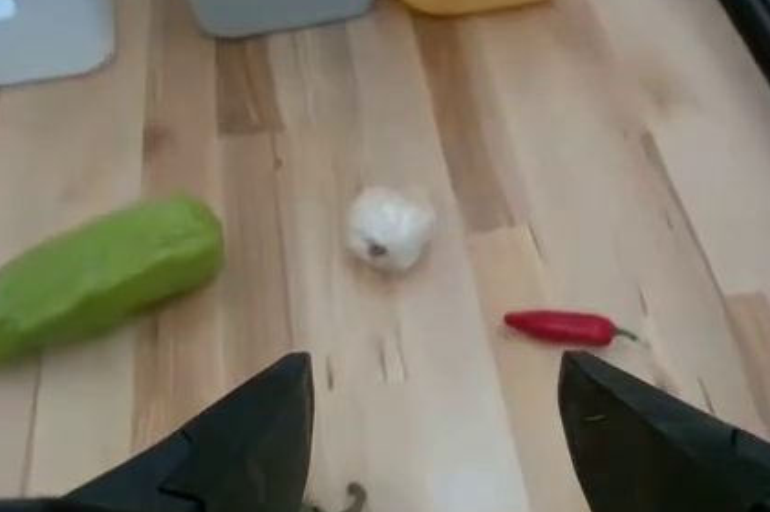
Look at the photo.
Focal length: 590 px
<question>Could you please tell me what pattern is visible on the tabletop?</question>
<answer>Wood grain in plank-like strips</answer>
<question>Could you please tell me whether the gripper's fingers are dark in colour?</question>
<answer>Yes, they are dark.</answer>
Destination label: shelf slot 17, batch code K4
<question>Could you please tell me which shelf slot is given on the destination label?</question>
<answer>The label gives shelf slot 17.</answer>
<question>dist the garlic bulb seen at (390, 227) to the green cucumber seen at (90, 277)? Reply in plain English.</question>
<answer>Estimated: 0.137 m.</answer>
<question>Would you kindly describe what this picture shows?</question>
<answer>A dark two-fingered gripper is over a wooden surface with a long green vegetable, a garlic bulb and a red chili, and parts of some containers are visible at the top.</answer>
